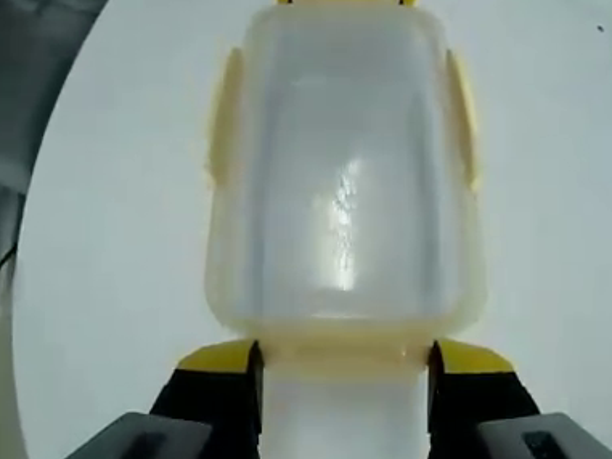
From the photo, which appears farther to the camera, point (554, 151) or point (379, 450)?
point (554, 151)

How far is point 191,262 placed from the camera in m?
0.203

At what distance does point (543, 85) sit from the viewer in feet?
0.712

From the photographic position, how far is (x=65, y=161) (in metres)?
0.229

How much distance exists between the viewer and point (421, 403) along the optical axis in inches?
6.89

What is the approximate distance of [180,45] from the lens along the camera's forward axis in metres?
0.246

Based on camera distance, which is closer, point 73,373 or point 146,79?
point 73,373

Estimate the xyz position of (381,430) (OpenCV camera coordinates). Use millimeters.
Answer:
(41, 121, 173)

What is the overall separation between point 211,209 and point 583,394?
29.2 cm

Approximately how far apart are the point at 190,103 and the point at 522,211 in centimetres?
24.9

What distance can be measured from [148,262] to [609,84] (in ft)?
1.434

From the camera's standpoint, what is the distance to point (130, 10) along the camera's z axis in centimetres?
26.7

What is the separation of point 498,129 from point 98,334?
1.045 feet

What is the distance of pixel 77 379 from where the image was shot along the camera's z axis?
0.189m

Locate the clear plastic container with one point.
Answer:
(341, 188)

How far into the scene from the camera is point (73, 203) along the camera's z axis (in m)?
0.219

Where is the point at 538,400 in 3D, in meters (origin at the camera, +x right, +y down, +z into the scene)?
(0.149, 0.120, 0.166)

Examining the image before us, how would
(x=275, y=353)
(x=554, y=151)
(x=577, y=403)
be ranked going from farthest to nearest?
(x=554, y=151) → (x=577, y=403) → (x=275, y=353)
